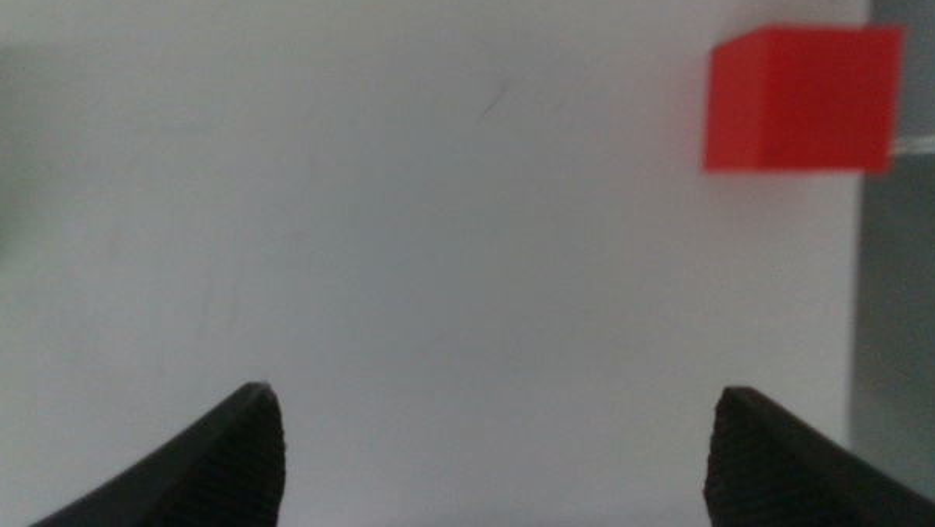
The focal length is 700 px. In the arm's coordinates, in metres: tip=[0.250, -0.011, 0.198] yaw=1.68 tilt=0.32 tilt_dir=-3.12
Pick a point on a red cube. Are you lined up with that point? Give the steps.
Red cube: at (802, 98)
Spot straight below the gripper: (463, 301)
Error right in the picture: about 0.118 m
Error up in the picture: about 0.080 m
Picture right, in the arm's axes = (cos(yaw), sin(yaw)) = (cos(1.68), sin(1.68)) = (-0.109, 0.994)
Picture up, in the arm's axes = (-sin(yaw), cos(yaw)) = (-0.994, -0.109)
Move = error right * picture right + error up * picture up = 0.118 * (-0.109, 0.994) + 0.080 * (-0.994, -0.109) = (-0.092, 0.109) m
New position = tip + move = (0.250, -0.011) + (-0.092, 0.109) = (0.158, 0.098) m
Distance to move = sqrt((-0.092)^2 + 0.109^2) = 0.143 m
Lined up (within 0.02 m)? 0.143 >= 0.02, so no
